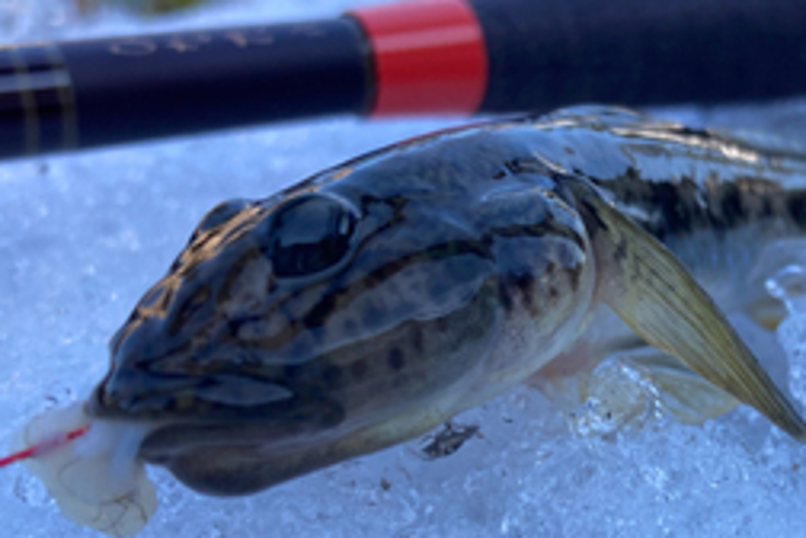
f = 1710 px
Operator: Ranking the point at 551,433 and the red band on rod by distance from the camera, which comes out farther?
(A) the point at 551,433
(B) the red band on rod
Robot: (B)
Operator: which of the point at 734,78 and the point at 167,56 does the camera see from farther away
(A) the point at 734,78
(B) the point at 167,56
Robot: (A)
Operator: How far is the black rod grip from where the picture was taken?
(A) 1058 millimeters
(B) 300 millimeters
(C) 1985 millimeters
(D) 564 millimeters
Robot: (B)
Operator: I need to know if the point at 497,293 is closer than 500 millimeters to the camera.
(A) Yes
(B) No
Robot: (A)
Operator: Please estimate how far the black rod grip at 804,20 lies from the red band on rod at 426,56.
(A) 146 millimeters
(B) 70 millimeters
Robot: (B)
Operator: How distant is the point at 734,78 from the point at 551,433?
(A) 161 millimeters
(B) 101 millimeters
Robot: (B)
